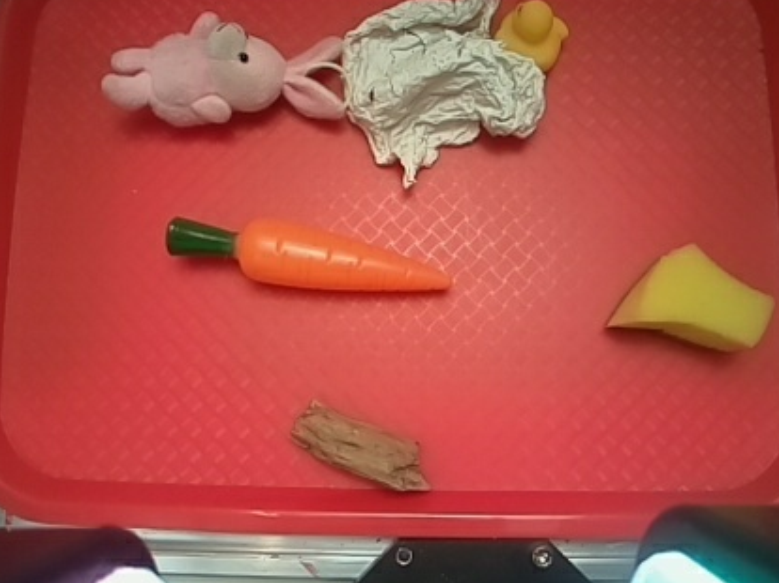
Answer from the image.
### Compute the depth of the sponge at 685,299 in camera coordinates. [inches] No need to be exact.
11 inches

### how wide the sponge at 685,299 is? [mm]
39 millimeters

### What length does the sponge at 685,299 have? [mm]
63 millimeters

